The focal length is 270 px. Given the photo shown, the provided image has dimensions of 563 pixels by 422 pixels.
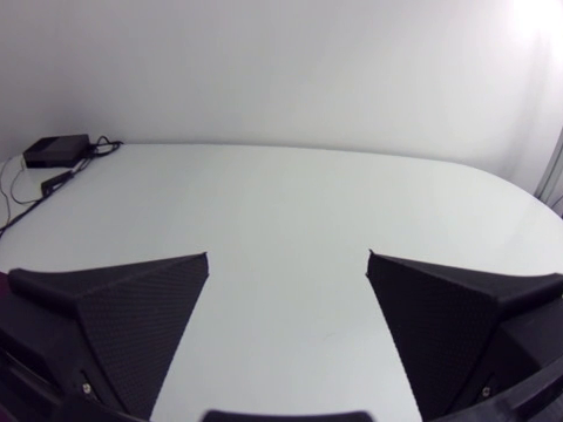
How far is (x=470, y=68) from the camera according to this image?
600 mm

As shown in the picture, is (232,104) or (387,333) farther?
(232,104)

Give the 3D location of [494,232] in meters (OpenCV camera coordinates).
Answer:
(0.528, 0.066, 0.507)

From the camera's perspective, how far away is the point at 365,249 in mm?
455

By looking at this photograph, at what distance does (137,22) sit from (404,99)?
2.565ft

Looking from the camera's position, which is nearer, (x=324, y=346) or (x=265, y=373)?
(x=265, y=373)

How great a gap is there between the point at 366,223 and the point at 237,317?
1.020ft

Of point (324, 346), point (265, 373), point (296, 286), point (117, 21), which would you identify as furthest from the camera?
point (117, 21)

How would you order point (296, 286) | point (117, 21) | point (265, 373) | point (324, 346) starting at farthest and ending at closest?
point (117, 21), point (296, 286), point (324, 346), point (265, 373)

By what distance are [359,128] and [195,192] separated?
501mm

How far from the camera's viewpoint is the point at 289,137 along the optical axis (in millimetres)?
747

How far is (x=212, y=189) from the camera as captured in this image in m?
0.56

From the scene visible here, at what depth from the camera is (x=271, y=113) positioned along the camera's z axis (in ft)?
2.28

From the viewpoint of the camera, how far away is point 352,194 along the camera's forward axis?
591 mm

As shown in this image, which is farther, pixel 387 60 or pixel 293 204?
pixel 387 60

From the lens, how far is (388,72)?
0.63 meters

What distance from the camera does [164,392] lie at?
0.24 metres

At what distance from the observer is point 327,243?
18.13 inches

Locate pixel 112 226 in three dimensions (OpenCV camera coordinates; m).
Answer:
(-0.325, 0.036, 0.437)

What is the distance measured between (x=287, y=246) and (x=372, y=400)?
0.920ft

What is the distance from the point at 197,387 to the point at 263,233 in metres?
0.28

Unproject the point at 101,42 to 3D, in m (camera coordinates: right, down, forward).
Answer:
(-0.506, -0.451, 0.499)

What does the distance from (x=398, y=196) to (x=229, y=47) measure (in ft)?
1.83
